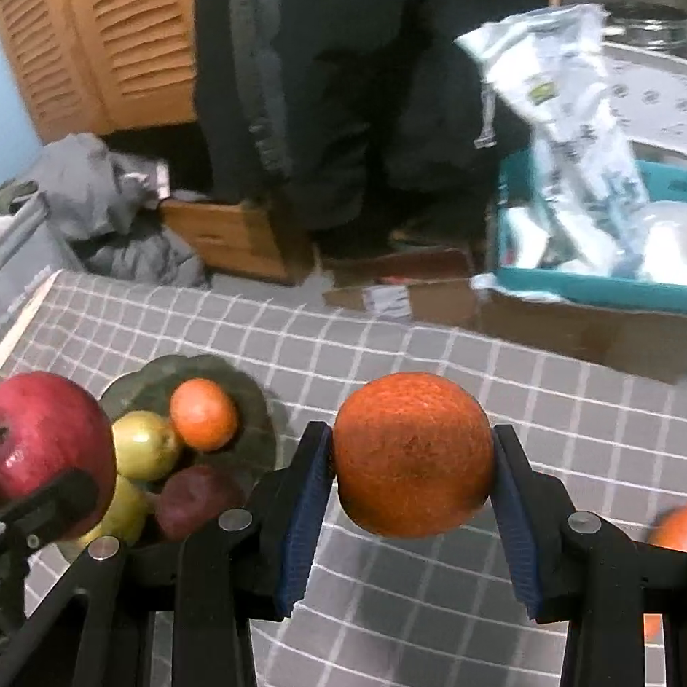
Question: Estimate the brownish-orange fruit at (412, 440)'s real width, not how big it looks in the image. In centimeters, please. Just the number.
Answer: 3.8

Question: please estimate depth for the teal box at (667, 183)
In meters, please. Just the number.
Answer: 0.621

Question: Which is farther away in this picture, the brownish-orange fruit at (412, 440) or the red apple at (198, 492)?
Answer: red apple

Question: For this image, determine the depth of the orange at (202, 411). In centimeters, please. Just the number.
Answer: 34.4

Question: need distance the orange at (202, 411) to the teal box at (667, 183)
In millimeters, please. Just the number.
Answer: 723

